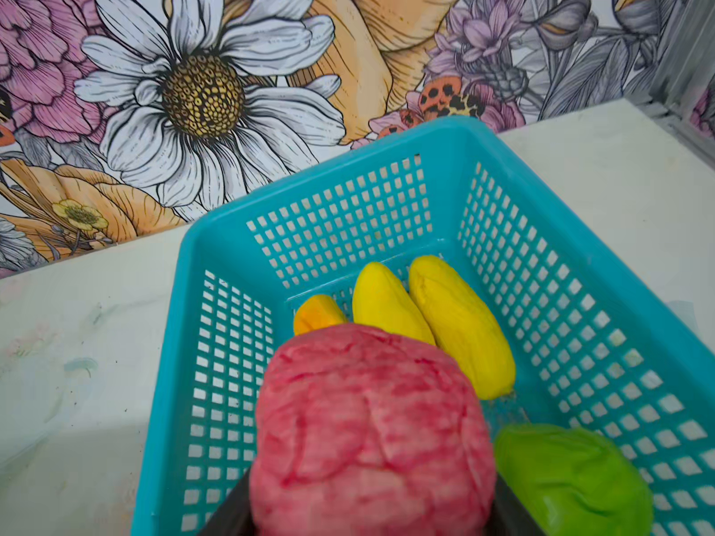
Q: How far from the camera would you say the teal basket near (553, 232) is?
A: 17.1 cm.
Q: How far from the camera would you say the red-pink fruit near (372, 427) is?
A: 6.1 cm.
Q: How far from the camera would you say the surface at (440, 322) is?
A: 23.3 cm.
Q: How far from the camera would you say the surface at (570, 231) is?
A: 16.2 cm.
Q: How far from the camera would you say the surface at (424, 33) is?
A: 33.4 cm.
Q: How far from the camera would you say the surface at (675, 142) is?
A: 30.6 cm.
